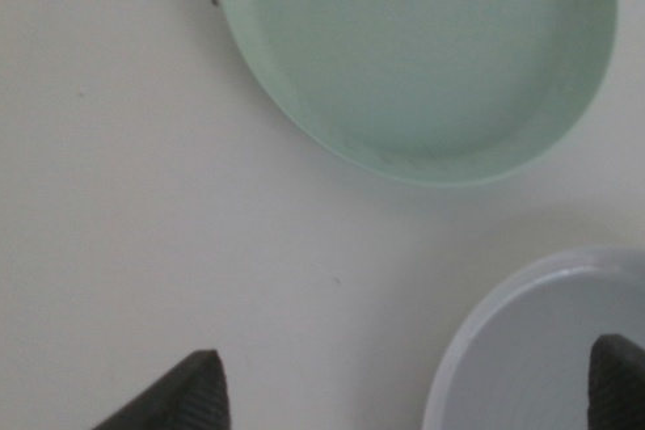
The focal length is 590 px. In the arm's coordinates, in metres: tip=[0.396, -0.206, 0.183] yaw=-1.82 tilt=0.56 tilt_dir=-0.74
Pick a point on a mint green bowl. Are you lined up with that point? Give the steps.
Mint green bowl: at (437, 87)
Spot straight below the gripper: (313, 349)
Offset right in the image ~ 0.064 m
Offset up in the image ~ 0.126 m
Image right, in the arm's axes = (cos(yaw), sin(yaw)) = (cos(-1.82), sin(-1.82)) = (-0.247, -0.969)
Image up, in the arm's axes = (-sin(yaw), cos(yaw)) = (0.969, -0.247)
Move = offset right * image right + offset up * image up = 0.064 * (-0.247, -0.969) + 0.126 * (0.969, -0.247) = (0.106, -0.093) m
Goal = tip + move = (0.396, -0.206) + (0.106, -0.093) = (0.502, -0.299) m
Distance to move = sqrt(0.106**2 + (-0.093)**2) = 0.141 m
Lined up (within 0.02 m)? 0.141 >= 0.02, so no
